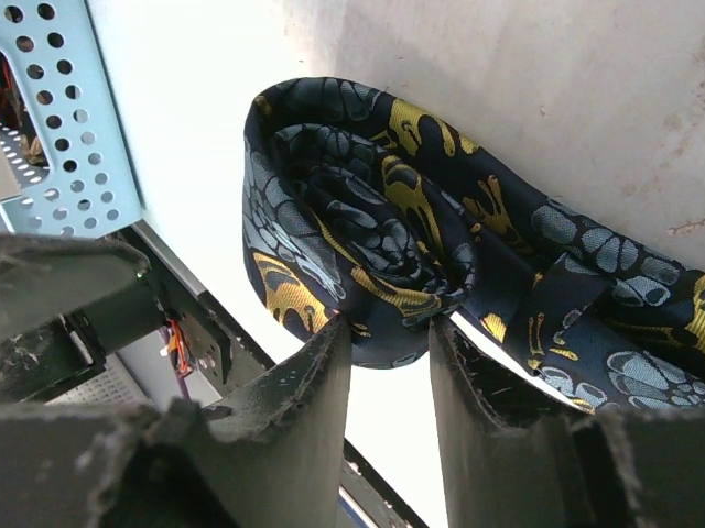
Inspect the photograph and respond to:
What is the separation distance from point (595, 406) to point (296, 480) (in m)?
0.099

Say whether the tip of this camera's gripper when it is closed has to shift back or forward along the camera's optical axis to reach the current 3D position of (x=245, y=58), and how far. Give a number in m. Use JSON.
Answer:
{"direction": "forward", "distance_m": 0.052}

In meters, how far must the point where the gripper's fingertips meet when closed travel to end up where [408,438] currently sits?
0.121

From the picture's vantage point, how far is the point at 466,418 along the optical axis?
0.075m

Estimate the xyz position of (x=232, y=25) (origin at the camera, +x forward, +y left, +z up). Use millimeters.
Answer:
(197, 48, 97)

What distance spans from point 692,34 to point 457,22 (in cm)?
5.7

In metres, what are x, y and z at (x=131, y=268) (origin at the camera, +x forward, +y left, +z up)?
(0.134, 0.060, -0.001)

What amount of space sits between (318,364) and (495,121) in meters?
0.081

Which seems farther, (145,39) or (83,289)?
(145,39)

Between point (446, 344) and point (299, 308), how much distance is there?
56 millimetres

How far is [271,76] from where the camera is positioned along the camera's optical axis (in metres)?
0.193

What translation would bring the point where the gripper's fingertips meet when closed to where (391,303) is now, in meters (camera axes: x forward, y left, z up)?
(-0.025, 0.001, 0.008)

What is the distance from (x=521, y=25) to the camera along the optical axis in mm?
112

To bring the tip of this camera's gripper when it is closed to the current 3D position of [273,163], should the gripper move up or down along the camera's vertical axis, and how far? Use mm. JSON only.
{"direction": "up", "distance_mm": 47}

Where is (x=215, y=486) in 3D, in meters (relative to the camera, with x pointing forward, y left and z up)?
(0.047, 0.013, -0.022)

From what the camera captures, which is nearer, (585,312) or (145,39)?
(585,312)

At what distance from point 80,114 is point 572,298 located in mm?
319

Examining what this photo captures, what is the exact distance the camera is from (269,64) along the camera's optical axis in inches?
7.48

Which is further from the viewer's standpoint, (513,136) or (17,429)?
(513,136)

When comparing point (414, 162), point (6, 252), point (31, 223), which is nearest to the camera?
point (6, 252)

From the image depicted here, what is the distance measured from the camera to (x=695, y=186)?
0.324ft

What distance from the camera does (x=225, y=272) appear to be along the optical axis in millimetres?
320

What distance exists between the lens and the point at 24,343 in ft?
1.093

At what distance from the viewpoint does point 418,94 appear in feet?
0.472

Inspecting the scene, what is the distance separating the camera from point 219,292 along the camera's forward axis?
1.127ft

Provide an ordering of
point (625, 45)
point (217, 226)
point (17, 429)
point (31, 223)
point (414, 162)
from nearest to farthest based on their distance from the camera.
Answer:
point (17, 429)
point (625, 45)
point (414, 162)
point (217, 226)
point (31, 223)

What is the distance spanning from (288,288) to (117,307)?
0.939 ft
